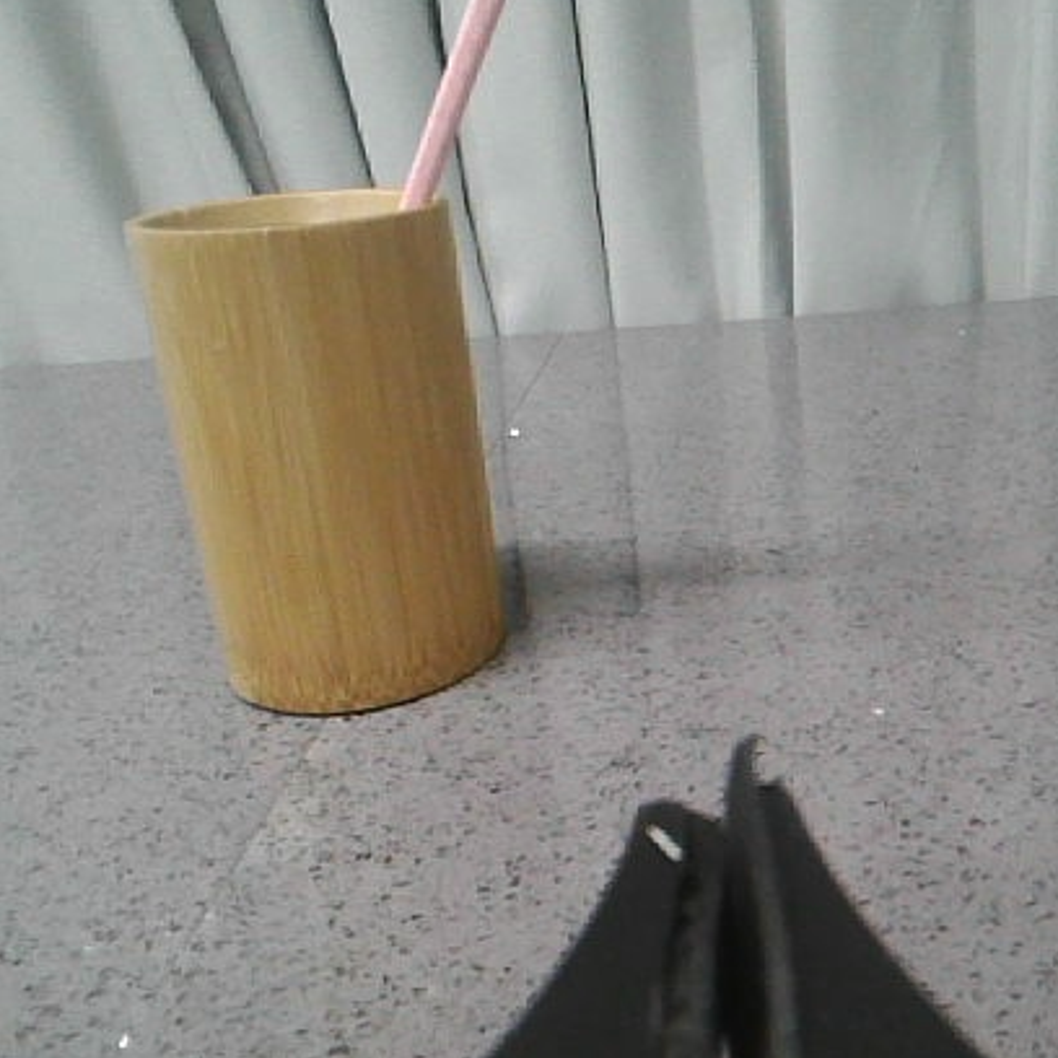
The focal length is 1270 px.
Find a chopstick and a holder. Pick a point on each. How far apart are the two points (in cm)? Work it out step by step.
Chopstick: at (465, 73), depth ~ 32.2 cm
Holder: at (333, 447), depth ~ 32.2 cm
Gap across the image ~ 9.9 cm
Depth gap = 32.2 - 32.2 = 0.0 cm
Straight-line distance = sqrt(gap across the image**2 + depth gap**2) = sqrt(9.9**2 + 0.0**2) = 9.9 cm
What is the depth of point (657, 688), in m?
0.348
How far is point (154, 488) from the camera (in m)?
0.556
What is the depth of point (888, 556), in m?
0.421
